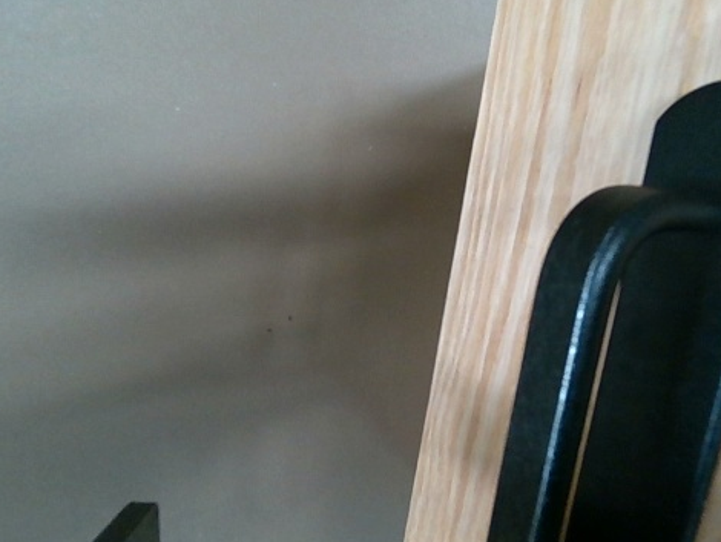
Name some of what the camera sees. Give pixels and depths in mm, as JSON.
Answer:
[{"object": "handle", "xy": [568, 380], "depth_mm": 106}]

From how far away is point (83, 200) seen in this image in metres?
0.29

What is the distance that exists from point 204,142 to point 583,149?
0.694 feet

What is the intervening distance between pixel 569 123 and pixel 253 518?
320mm

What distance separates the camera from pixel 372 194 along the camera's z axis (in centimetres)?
35.7

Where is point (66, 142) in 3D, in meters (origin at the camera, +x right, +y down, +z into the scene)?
(-0.138, -0.061, 0.284)

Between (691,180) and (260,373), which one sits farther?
(260,373)

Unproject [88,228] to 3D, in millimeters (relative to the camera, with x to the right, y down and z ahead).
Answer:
(-134, -21, 297)

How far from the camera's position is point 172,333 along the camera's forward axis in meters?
0.33

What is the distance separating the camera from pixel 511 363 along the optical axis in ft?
0.55

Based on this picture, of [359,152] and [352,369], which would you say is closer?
[359,152]

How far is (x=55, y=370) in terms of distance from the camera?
1.002 ft

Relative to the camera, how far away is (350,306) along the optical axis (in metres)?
0.37

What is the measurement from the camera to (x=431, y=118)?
1.186ft

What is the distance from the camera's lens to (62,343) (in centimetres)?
30.4

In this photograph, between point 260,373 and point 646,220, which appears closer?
point 646,220

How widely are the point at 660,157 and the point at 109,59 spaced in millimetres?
251

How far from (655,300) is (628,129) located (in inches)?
1.68
